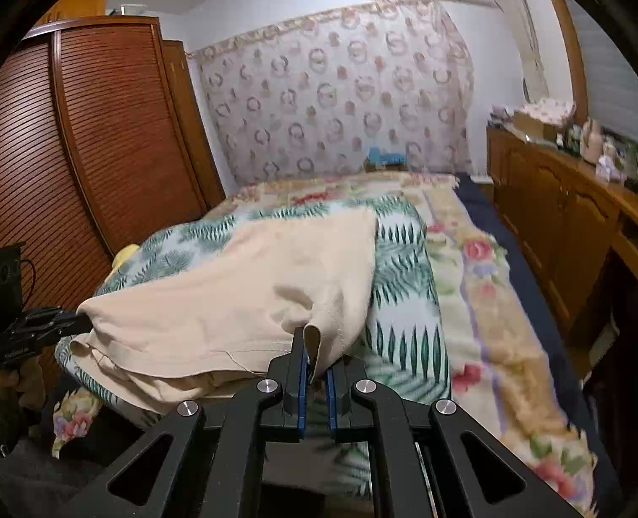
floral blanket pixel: (494, 302)
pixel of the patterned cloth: (337, 92)
